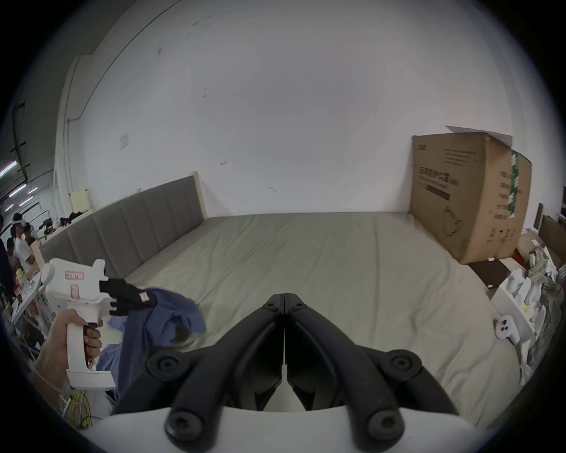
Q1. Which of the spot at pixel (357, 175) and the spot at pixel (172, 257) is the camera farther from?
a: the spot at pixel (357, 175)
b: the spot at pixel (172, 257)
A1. a

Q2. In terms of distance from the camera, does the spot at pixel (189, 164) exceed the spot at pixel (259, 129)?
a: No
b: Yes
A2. b

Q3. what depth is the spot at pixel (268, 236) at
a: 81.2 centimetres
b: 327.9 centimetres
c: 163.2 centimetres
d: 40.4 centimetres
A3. a

